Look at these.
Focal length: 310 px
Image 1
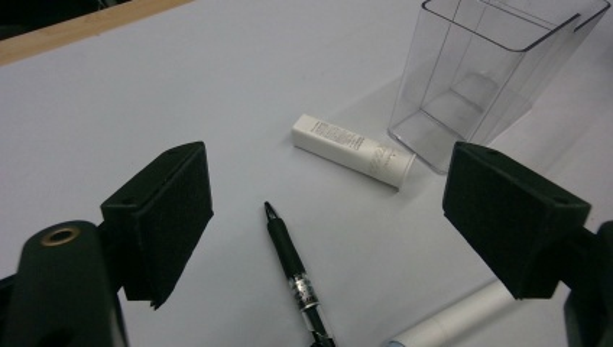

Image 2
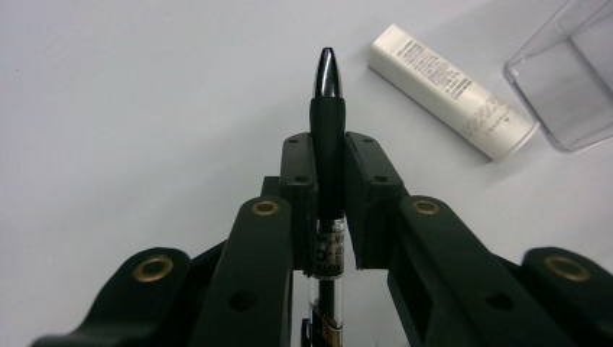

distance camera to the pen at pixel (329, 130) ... 11 cm.
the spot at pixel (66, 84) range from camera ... 19 cm.
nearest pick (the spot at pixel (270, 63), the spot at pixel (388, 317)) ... The spot at pixel (388, 317).
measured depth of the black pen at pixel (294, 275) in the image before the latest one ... 18 cm.
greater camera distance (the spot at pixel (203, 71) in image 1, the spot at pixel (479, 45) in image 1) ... The spot at pixel (203, 71) in image 1.
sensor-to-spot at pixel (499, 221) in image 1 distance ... 8 cm.
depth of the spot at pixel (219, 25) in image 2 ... 19 cm.
